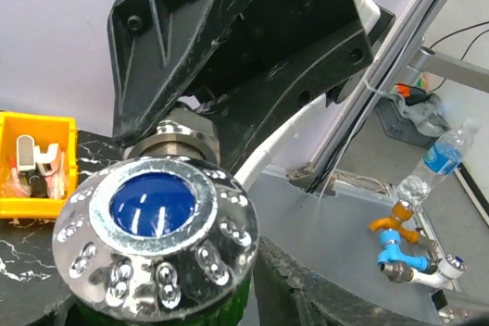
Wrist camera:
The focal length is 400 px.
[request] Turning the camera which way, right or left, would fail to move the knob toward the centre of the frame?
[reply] Right
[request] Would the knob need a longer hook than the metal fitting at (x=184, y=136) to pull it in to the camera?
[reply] No
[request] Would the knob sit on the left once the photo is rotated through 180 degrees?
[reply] No
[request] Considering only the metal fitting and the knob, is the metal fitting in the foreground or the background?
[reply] The background
